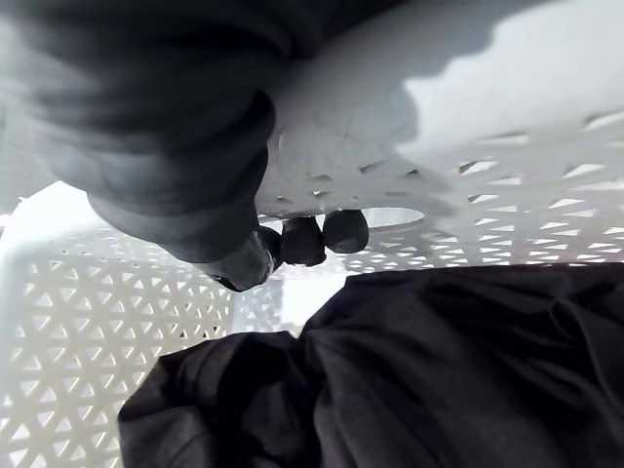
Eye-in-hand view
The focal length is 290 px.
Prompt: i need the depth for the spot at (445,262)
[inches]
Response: Roughly 6.4 inches.

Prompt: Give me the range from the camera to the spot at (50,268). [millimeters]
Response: Roughly 166 millimeters.

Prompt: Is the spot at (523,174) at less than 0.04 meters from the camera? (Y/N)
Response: N.

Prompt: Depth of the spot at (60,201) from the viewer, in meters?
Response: Roughly 0.124 meters.

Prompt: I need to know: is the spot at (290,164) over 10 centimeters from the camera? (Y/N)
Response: N.

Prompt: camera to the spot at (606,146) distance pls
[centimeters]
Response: Roughly 6.4 centimeters.

